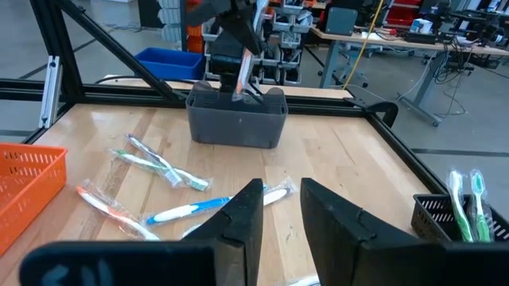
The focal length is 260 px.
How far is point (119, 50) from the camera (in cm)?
53.6
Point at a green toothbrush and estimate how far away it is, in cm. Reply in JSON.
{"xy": [475, 175], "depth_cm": 38.7}
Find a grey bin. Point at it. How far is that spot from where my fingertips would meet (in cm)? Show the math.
Where the fingertips would meet: pixel (280, 187), depth ≈ 10.9 cm
Grey bin: pixel (237, 123), depth ≈ 48.7 cm
Forward = object depth - fingertip depth = 48.7 - 10.9 = 37.8 cm
Right of the fingertips ≈ -4.5 cm
Down from the fingertips ≈ -5.8 cm
Total distance = sqrt(forward^2 + right^2 + down^2) = sqrt(37.8^2 + (-4.5)^2 + (-5.8)^2) = 38.5 cm
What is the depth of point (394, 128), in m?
2.533
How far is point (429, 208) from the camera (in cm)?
38.2
